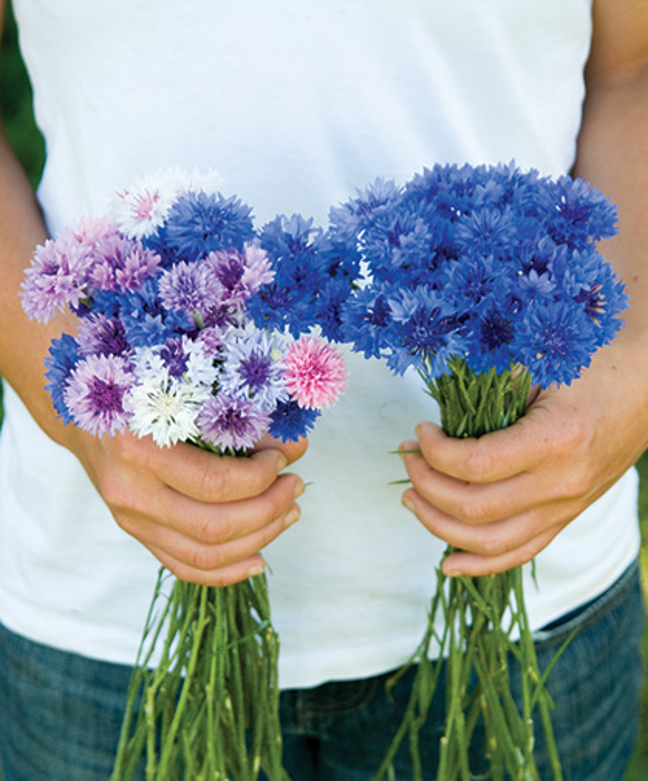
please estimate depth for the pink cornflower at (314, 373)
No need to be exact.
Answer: The pink cornflower at (314, 373) sits 638 millimetres from the camera.
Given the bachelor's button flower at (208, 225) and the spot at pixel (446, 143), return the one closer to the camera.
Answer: The nearer to the camera, of the bachelor's button flower at (208, 225) and the spot at pixel (446, 143), is the bachelor's button flower at (208, 225).
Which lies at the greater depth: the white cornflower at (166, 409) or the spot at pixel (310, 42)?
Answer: When the white cornflower at (166, 409) and the spot at pixel (310, 42) are compared by camera distance, the farther is the spot at pixel (310, 42).
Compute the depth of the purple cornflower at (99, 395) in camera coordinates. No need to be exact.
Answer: The distance from the camera to the purple cornflower at (99, 395) is 627 millimetres.
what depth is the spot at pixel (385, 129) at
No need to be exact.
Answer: The z-distance from the camera to the spot at pixel (385, 129) is 774 millimetres.
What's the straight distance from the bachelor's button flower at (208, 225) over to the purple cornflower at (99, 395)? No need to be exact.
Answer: A straight line from the bachelor's button flower at (208, 225) to the purple cornflower at (99, 395) would be 101 millimetres long.
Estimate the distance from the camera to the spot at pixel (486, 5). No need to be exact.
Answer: Measured from the camera, the spot at pixel (486, 5) is 751 millimetres away.
